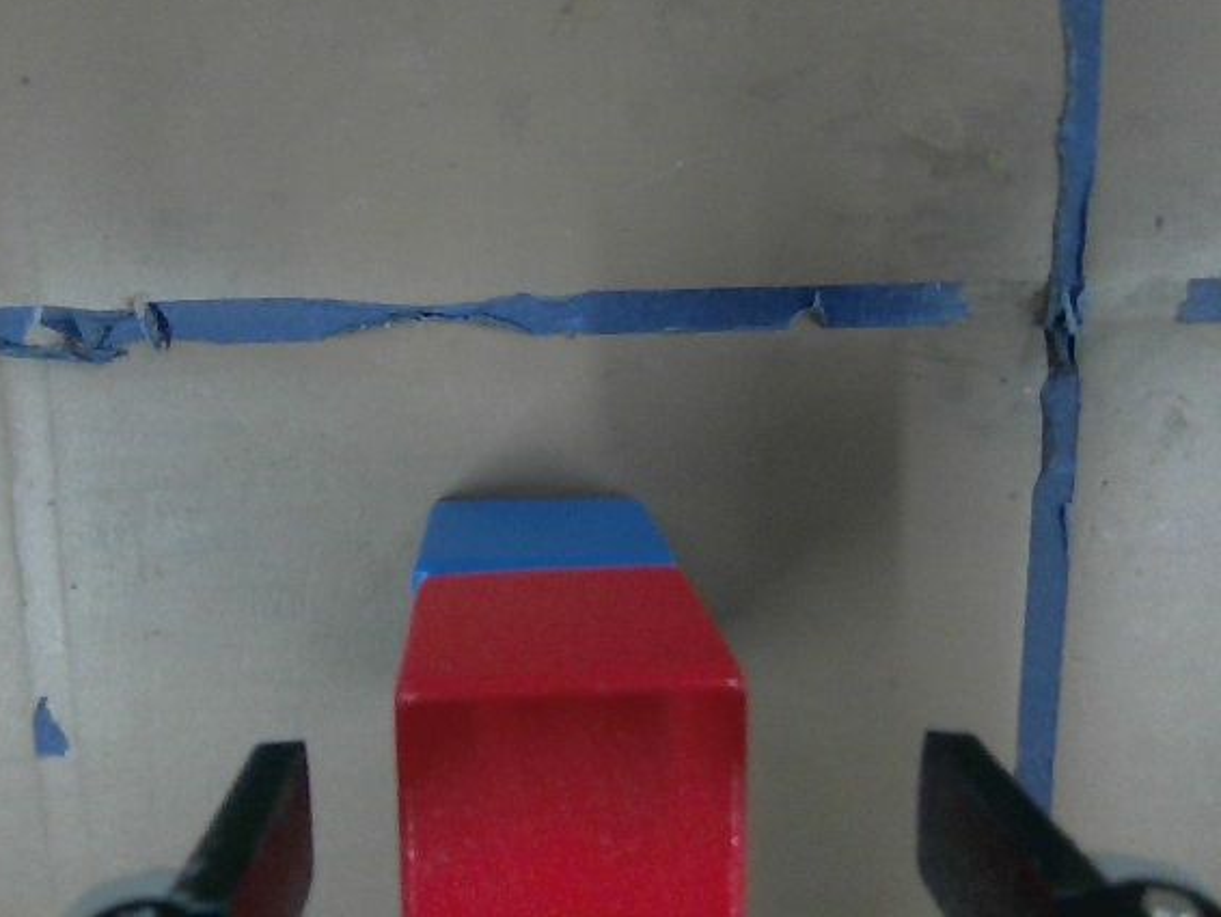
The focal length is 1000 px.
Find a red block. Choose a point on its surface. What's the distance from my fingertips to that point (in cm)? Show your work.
Where the fingertips would meet: pixel (608, 760), depth ≈ 16.0 cm
Red block: pixel (570, 702), depth ≈ 13.8 cm
Ahead = object depth − fingertip depth = 13.8 − 16.0 = -2.2 cm
Right of the fingertips ≈ -0.7 cm
Down from the fingertips ≈ -1.6 cm
Distance = √(ahead² + right² + down²) = √((-2.2)² + (-0.7)² + (-1.6)²) = 2.8 cm
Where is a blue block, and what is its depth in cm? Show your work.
Pixel: (471, 534)
Opposite edges: (424, 545), (654, 525)
Span in the image = √((654 − 424)² + (545 − 525)²) = 231 px
Actual span ≈ 4.8 cm
Depth = focal length × actual span ÷ span in the image = 1000 × 4.8 ÷ 231 = 20.8 cm
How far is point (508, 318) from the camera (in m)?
0.227
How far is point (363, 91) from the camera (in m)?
0.218
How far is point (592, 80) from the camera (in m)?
0.219
